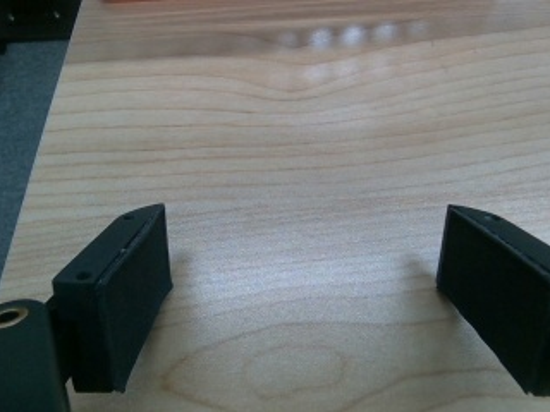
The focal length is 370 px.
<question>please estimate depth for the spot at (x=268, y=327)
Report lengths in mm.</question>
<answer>102 mm.</answer>
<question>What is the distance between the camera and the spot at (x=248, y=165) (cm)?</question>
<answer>Approximately 12.8 cm.</answer>
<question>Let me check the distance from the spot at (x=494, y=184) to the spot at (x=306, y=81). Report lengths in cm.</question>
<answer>About 7.7 cm.</answer>
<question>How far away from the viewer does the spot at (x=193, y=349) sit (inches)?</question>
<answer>It's about 3.9 in away.</answer>
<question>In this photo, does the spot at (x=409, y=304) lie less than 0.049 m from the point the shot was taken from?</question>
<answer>nope</answer>
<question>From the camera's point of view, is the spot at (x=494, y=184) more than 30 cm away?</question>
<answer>nope</answer>
